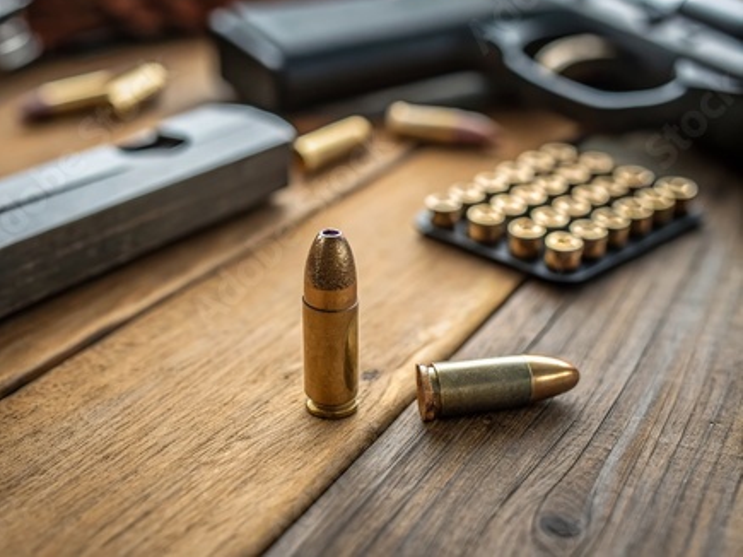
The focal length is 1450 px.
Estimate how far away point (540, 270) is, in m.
0.282
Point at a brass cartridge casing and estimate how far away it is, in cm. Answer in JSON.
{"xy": [330, 327], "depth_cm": 23.1}
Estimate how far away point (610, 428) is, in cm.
23.6
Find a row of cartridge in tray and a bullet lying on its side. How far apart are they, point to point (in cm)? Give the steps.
Row of cartridge in tray: at (557, 207), depth: about 29.9 cm
Bullet lying on its side: at (489, 385), depth: about 23.7 cm
Offset in the image plane: about 3.8 cm
Depth offset = 29.9 - 23.7 = 6.2 cm
Straight-line distance = sqrt(offset in the image plane^2 + depth offset^2) = sqrt(3.8^2 + 6.2^2) = 7.3 cm
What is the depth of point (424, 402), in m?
0.236
